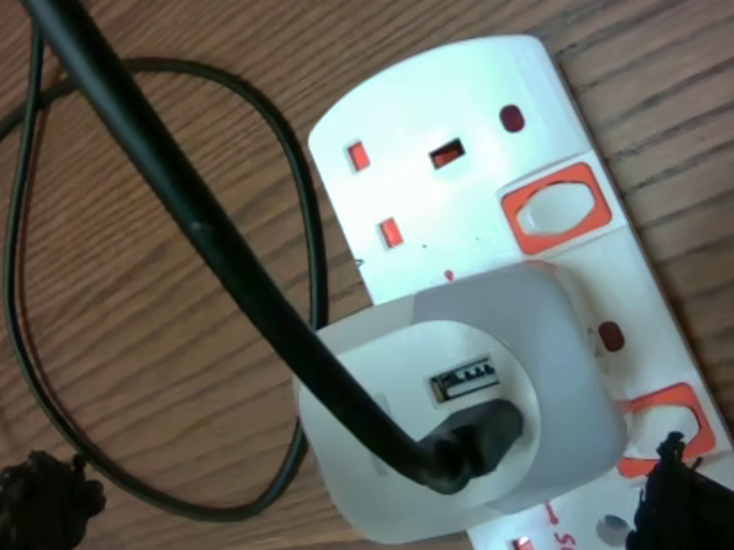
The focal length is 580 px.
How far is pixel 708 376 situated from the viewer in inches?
5.59

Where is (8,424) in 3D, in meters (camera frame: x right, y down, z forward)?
(-0.178, 0.074, 0.284)

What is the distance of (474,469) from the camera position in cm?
8.9

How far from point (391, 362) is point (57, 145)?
20.5 centimetres

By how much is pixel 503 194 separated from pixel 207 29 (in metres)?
0.13

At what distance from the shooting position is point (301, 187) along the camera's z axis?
0.621ft

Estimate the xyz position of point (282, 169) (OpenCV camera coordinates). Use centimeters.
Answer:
(-2.9, -3.6, 19.6)

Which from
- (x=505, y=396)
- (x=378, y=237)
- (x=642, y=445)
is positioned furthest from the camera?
(x=378, y=237)

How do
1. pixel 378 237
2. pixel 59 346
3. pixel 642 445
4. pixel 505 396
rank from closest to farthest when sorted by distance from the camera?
pixel 505 396
pixel 642 445
pixel 378 237
pixel 59 346

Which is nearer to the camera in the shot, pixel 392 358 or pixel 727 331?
pixel 392 358

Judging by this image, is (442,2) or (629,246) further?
(442,2)

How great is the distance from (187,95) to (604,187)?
0.496 feet

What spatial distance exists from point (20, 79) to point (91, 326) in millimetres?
116

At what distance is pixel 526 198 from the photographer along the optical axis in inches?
5.32

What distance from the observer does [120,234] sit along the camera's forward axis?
0.771ft

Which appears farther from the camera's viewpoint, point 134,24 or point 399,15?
point 134,24

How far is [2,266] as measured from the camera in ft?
0.90

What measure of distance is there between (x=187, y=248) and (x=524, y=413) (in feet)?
0.51

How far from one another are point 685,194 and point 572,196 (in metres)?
0.03

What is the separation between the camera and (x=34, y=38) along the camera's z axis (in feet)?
0.75

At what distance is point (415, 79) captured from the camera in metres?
0.14

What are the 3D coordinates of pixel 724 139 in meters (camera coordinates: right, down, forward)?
(0.085, -0.032, 0.137)

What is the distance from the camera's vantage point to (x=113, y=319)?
242mm
